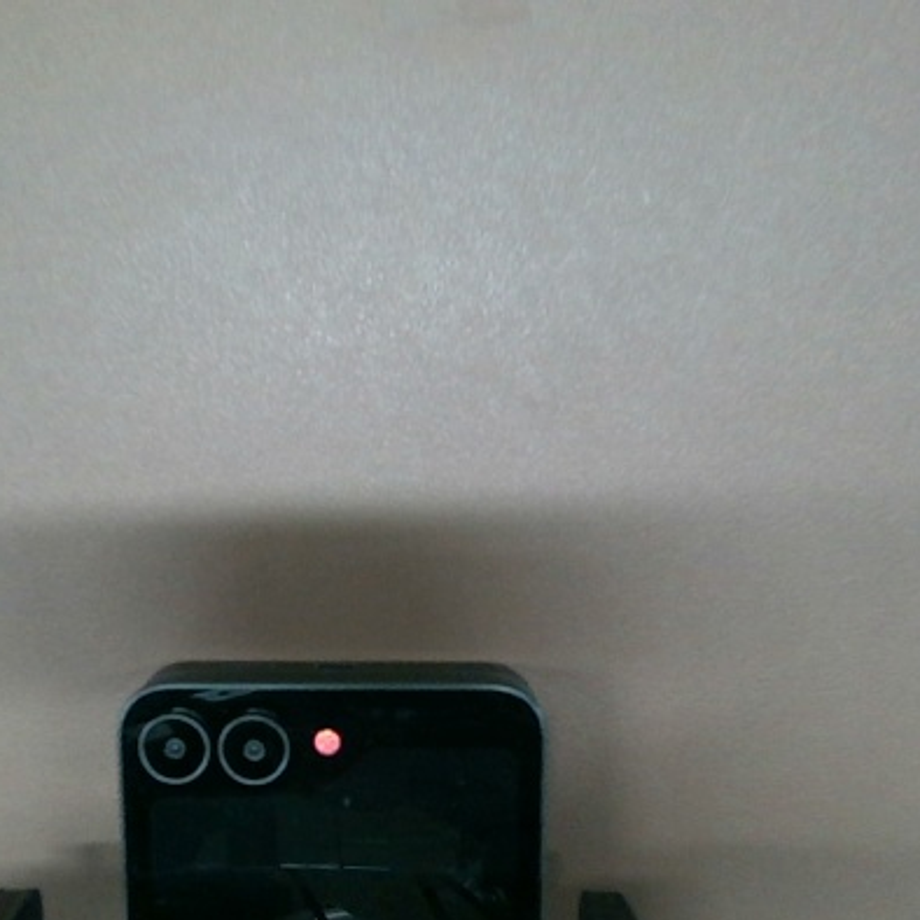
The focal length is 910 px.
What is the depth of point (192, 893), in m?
0.144
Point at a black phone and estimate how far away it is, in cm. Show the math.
Location: (332, 818)
Opposite edges: (127, 891), (540, 891)
Size in the image = 540 − 127 = 413 px
Real size ≈ 6.6 cm
Depth = focal length × real size ÷ size in the image = 910 × 6.6 ÷ 413 = 14.5 cm
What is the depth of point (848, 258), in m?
0.147
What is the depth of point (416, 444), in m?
0.153
